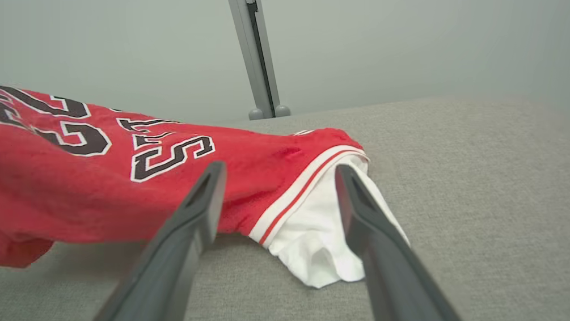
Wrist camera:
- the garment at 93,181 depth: 17.4 centimeters
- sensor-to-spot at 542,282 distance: 17.8 centimeters
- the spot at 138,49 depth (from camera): 64.7 centimeters
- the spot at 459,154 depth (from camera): 28.6 centimeters
